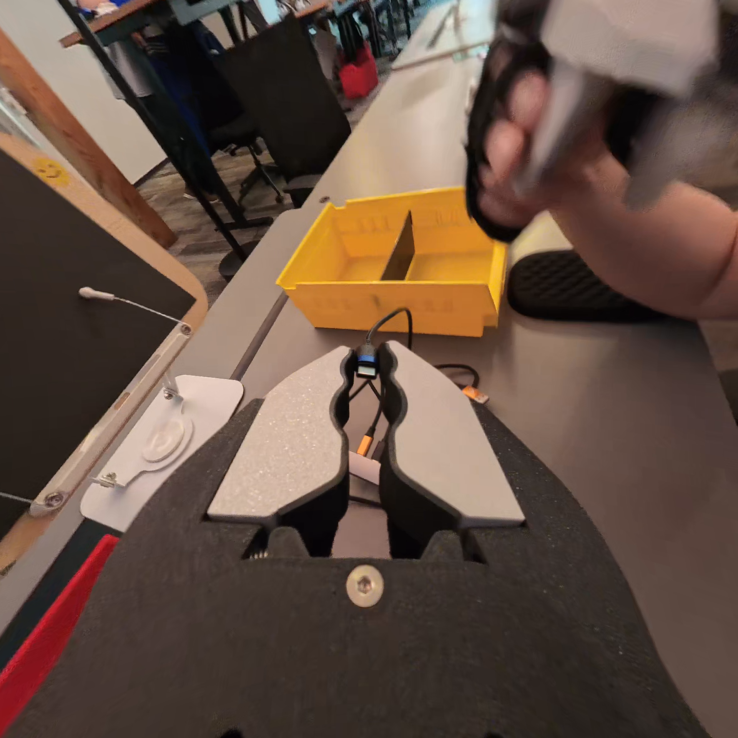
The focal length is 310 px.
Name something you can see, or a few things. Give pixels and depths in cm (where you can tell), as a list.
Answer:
- black-and-blue cable plug [366,362]
- forearm [659,255]: 26.3 cm
- grey table [559,399]: 34.1 cm
- white stand [167,435]: 44.0 cm
- orange plug [365,443]: 32.9 cm
- yellow divided bin [395,263]: 46.1 cm

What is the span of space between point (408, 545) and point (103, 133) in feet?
18.488

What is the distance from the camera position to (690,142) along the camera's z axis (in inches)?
4.61

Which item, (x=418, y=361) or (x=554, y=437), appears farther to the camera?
(x=554, y=437)

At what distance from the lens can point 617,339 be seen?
1.197ft

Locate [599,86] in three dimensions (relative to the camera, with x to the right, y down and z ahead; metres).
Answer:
(0.071, -0.087, 0.095)

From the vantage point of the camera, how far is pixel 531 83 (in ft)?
0.413

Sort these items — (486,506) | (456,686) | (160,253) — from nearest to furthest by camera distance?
(456,686) < (486,506) < (160,253)

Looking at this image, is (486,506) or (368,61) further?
(368,61)

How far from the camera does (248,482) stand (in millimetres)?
70

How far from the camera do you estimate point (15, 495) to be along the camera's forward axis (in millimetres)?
248

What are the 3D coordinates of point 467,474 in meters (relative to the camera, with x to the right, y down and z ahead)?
(0.023, 0.025, 0.073)

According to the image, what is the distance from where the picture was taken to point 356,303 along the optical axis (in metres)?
0.421

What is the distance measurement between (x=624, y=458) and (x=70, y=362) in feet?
1.722

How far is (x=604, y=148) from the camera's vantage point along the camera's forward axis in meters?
0.166

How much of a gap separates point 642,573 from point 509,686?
30.7cm

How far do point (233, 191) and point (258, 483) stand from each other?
149.26 inches

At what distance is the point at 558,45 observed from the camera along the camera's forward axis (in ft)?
0.317
